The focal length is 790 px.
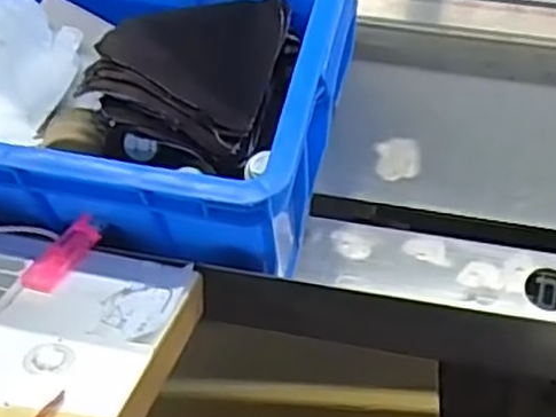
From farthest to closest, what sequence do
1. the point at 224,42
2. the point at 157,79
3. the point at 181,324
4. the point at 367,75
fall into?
the point at 367,75, the point at 224,42, the point at 157,79, the point at 181,324

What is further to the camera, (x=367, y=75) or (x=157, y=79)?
(x=367, y=75)

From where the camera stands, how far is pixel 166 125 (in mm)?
586

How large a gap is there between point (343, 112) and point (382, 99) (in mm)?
39

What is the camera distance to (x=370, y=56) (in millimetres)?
756

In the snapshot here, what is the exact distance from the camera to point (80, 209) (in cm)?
57.4

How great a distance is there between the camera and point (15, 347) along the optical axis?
46.9 cm

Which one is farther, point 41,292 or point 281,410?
point 281,410

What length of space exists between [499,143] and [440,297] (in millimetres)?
162

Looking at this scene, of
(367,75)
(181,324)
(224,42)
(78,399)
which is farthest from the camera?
(367,75)

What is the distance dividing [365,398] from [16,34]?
0.512 meters

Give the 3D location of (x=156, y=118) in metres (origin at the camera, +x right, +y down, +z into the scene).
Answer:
(-0.088, -0.065, 0.577)

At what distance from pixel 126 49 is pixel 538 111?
0.370 metres

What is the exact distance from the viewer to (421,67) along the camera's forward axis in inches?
29.53

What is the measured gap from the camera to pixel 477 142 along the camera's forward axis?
2.347ft

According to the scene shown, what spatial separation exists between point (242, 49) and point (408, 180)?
18.6cm

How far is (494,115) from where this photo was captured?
0.723 meters

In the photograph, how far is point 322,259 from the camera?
662mm

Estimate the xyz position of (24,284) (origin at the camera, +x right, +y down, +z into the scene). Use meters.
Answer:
(-0.163, 0.049, 0.513)

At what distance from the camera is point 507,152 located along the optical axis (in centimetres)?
70.8

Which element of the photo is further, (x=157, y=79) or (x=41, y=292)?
(x=157, y=79)

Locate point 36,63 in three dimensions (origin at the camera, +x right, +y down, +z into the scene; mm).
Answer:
(-218, -131, 726)

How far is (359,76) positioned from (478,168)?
142 millimetres
